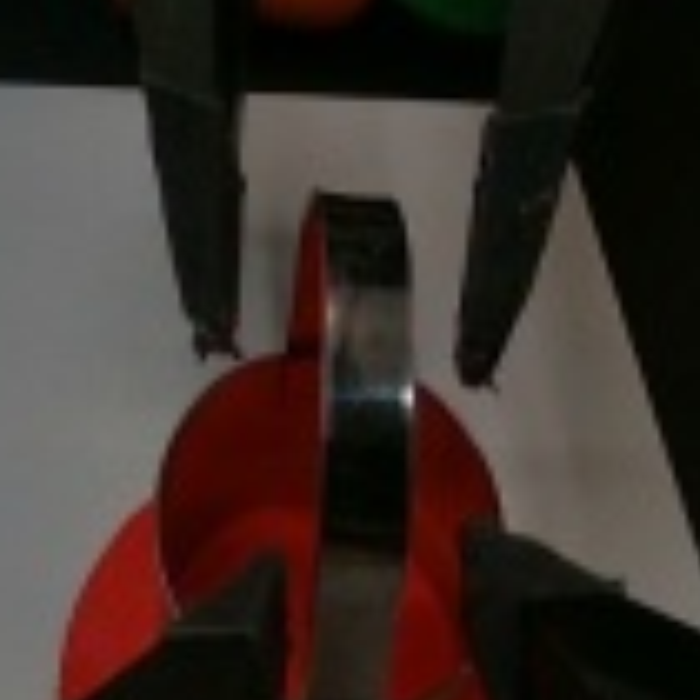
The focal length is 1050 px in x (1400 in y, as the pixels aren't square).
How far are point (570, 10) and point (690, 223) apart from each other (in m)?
0.156

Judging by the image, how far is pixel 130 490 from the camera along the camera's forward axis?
0.749ft

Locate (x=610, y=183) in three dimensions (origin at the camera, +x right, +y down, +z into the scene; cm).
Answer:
(7.7, -3.7, 31.0)

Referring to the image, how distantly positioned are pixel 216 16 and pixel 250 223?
0.376ft

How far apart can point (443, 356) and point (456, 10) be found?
0.381 feet

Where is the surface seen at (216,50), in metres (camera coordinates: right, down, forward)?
(-0.022, -0.036, 0.170)

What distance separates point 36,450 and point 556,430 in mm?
122

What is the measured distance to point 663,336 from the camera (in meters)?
0.276

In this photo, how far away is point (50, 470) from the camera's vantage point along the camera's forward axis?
229 mm

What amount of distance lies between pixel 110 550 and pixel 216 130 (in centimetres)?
7.4

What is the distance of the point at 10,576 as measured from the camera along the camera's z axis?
0.213m

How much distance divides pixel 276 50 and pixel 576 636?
248 mm

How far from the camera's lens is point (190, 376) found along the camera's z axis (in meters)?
0.249

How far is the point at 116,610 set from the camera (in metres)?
0.201

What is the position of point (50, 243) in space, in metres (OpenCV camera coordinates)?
(-0.077, -0.020, 0.270)

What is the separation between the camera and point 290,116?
1.017 feet

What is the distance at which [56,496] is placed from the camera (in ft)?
0.740

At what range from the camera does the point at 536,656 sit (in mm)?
112
